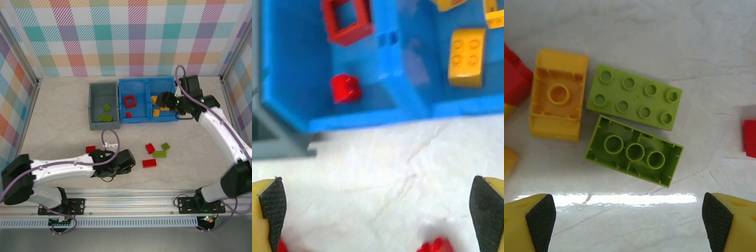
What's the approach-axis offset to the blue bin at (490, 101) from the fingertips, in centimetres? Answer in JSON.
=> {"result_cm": 14.2}
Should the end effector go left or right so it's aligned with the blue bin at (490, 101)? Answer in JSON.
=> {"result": "right"}
